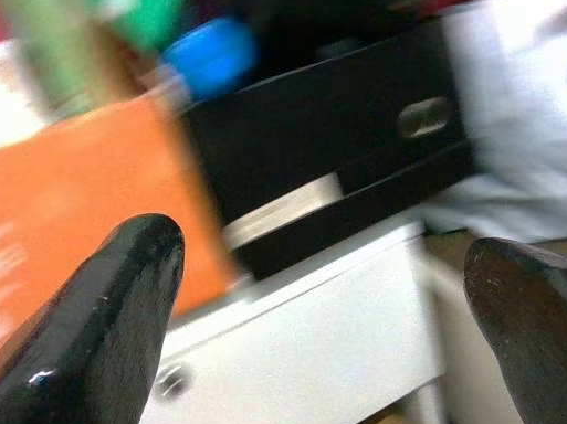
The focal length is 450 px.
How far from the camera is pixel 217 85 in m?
0.266

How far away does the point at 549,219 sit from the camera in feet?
1.118

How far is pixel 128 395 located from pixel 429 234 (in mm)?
379

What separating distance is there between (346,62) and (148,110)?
0.422ft

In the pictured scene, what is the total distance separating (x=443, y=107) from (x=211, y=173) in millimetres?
181

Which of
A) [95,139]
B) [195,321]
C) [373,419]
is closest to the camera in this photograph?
[95,139]

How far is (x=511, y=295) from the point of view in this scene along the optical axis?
0.266 ft

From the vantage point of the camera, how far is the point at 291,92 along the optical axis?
28.6 centimetres

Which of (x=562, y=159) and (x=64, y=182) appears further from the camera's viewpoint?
(x=562, y=159)

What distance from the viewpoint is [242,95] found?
277mm

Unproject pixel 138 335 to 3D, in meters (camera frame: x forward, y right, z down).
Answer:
(0.075, -0.024, 0.021)

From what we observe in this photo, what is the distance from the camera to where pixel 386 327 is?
1.284 feet

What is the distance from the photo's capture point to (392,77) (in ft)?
1.015

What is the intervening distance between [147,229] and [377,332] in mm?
338

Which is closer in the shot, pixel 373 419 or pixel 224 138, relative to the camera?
pixel 224 138

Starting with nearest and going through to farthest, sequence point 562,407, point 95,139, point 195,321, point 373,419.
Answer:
point 562,407
point 95,139
point 195,321
point 373,419

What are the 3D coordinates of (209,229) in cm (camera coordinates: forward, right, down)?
(29.8, -4.9, 1.2)

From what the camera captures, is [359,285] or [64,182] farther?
[359,285]

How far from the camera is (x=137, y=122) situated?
0.266 m

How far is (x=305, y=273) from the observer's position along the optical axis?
13.73 inches

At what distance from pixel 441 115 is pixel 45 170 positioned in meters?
0.269

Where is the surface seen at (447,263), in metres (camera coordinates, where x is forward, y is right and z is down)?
(0.374, 0.139, 0.044)

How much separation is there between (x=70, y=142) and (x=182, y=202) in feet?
0.237
